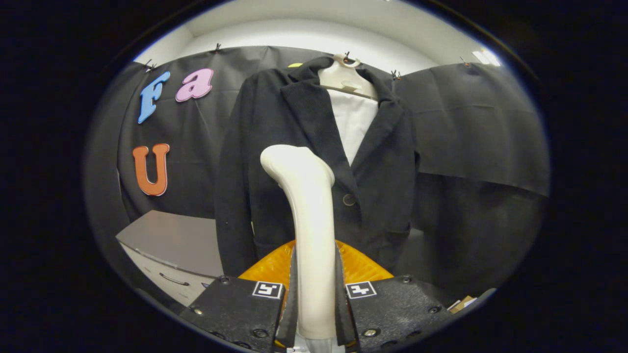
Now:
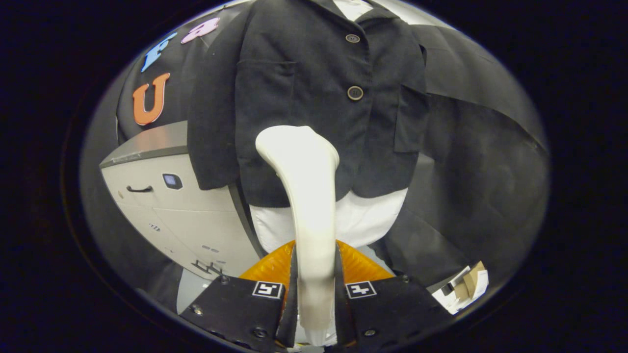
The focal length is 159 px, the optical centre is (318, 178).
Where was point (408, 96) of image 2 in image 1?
[393, 232]
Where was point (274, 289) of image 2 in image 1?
on the gripper
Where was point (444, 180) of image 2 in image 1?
[433, 247]
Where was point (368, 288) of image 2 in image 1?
on the gripper
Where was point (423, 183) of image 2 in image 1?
[414, 252]
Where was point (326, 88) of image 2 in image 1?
hidden
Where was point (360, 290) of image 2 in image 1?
on the gripper
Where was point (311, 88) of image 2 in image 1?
hidden
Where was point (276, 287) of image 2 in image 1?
on the gripper
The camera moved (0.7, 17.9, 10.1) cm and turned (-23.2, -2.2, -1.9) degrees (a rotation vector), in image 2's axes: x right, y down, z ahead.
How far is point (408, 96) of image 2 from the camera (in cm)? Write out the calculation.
Same point in image 1: (393, 232)
Lens distortion: too large to triangulate
Depth by eye ~ 20.6 cm
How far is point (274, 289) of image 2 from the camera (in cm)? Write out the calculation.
Same point in image 1: it moves with the camera, so can't triangulate
Depth by eye ~ 5.7 cm
